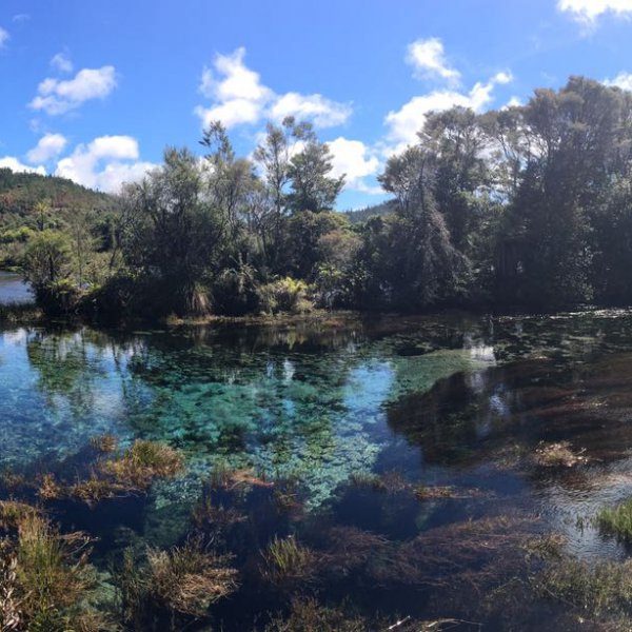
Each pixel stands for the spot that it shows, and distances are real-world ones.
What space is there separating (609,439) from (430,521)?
19.5ft

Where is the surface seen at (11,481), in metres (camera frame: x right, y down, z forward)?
(-6.03, 3.28, 10.20)

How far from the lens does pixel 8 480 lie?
10.2 m

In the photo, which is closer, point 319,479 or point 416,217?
point 319,479

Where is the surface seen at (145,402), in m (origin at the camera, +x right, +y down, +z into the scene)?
(-5.50, 2.81, 16.67)

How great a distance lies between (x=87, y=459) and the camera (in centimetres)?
1166

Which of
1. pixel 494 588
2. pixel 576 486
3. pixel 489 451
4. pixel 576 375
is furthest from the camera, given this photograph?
pixel 576 375

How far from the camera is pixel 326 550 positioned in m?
7.82

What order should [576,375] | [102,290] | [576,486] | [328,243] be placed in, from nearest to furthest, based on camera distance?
[576,486] < [576,375] < [102,290] < [328,243]

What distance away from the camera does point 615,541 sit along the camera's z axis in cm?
766

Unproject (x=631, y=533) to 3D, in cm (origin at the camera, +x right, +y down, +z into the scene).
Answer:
(469, 323, 766)

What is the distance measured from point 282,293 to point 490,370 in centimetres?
2105

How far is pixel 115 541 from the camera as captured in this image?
8234mm

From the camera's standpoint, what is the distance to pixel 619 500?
9070 millimetres

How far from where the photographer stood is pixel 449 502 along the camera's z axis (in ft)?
30.6

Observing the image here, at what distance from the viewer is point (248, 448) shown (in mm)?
12633

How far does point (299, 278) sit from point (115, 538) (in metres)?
36.9

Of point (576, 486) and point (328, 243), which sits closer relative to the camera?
point (576, 486)

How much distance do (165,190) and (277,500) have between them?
31.9m

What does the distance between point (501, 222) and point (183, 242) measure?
79.7ft

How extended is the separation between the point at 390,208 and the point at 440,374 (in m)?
26.2

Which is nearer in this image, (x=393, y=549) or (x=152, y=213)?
(x=393, y=549)

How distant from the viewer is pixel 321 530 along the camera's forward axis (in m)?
8.45
